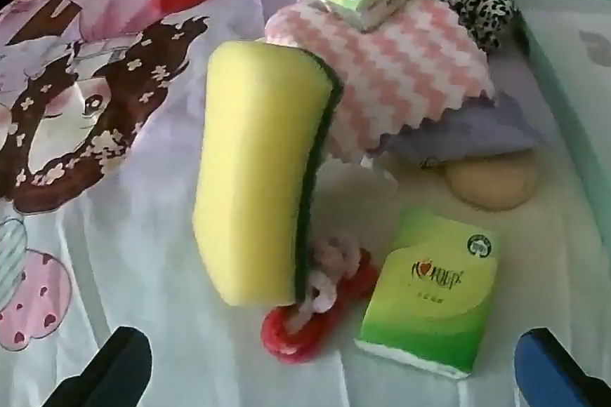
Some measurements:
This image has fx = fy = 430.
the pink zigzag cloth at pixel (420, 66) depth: 8in.
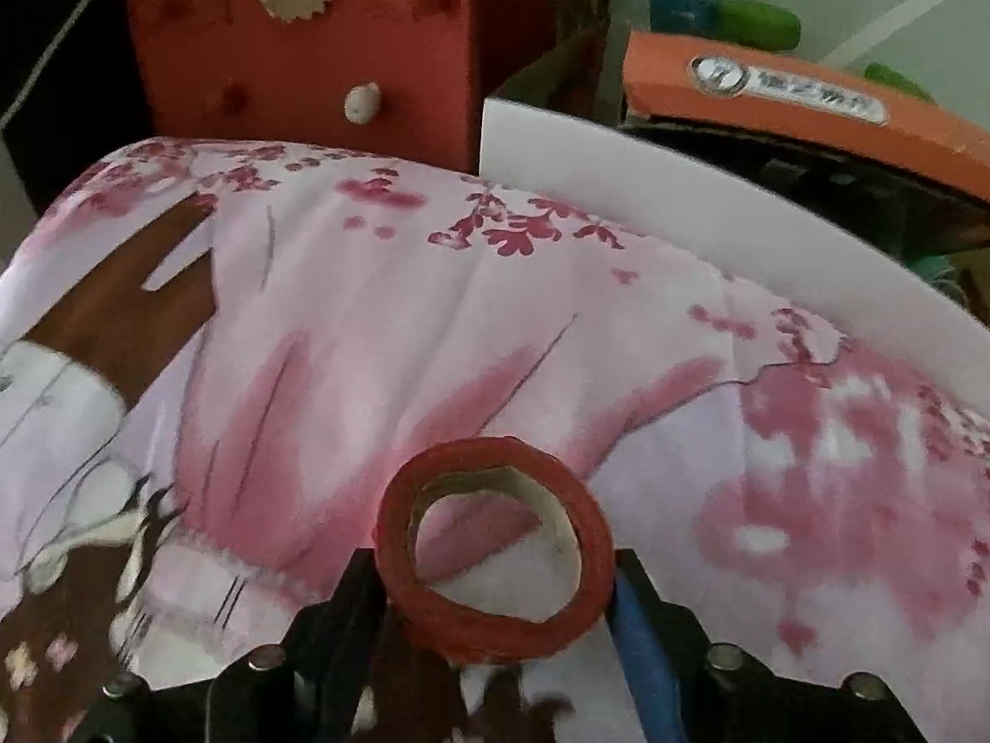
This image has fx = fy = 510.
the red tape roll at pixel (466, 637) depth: 4in.
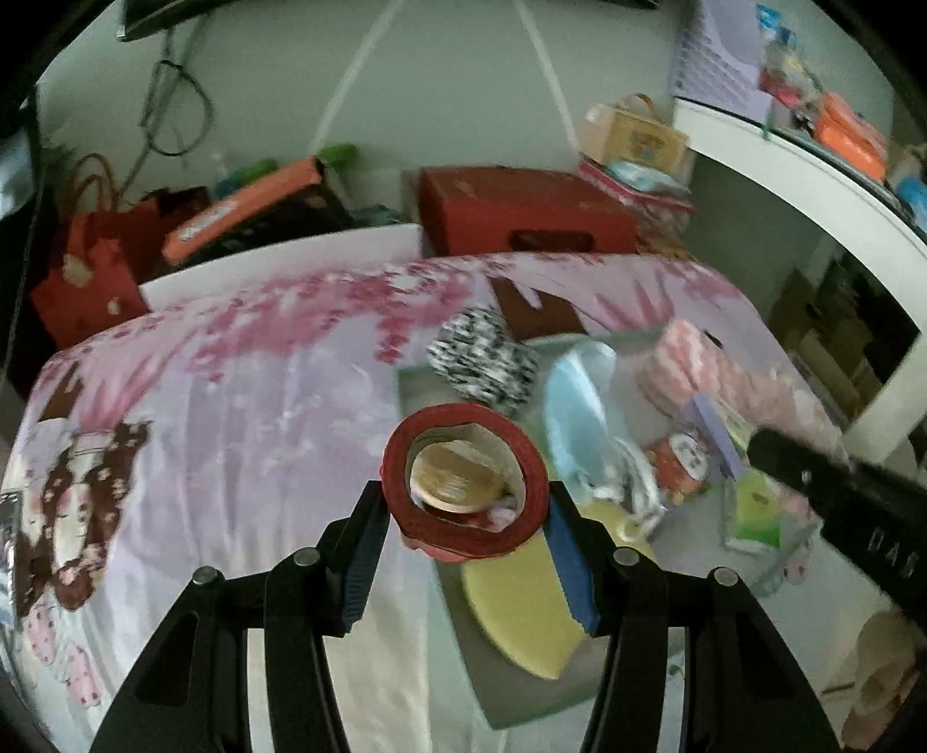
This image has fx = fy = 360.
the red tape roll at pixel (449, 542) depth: 4in.
